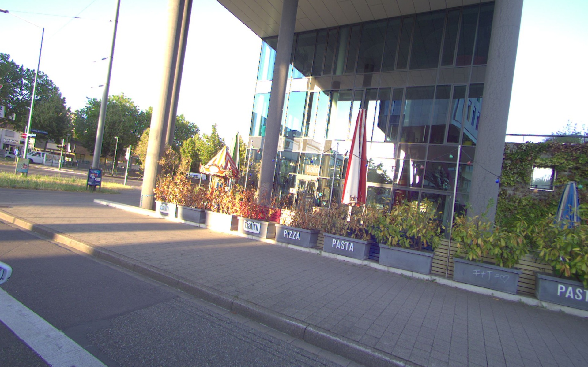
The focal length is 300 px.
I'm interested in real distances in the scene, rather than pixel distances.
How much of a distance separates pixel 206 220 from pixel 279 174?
9403 mm

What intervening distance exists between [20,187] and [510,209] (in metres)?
24.5

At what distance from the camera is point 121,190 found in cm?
2057

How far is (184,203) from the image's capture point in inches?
370

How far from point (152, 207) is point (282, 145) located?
873 centimetres

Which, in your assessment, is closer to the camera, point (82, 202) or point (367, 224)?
point (367, 224)

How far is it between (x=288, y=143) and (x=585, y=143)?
1519cm

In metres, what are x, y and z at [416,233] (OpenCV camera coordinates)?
(2.40, 0.80, 5.98)

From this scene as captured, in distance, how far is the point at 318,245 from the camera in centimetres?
752

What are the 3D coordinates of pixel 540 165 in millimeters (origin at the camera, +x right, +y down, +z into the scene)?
(12919, -1345, 15937)

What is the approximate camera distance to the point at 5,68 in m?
50.7

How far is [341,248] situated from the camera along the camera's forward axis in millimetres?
6677

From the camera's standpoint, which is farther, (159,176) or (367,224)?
(159,176)

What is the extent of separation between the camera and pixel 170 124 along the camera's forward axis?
13.6 metres

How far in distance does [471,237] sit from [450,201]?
8.78 m

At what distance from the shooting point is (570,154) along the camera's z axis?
1532 centimetres

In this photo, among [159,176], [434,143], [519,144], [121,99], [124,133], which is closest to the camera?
[159,176]

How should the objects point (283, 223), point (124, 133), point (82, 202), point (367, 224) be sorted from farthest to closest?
point (124, 133), point (82, 202), point (283, 223), point (367, 224)

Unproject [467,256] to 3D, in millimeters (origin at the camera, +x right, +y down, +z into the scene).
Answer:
(3383, 1228, 5930)

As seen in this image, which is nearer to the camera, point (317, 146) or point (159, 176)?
point (159, 176)

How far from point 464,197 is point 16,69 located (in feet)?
229

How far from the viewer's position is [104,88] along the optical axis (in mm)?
16809

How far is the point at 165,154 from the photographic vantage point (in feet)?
39.5
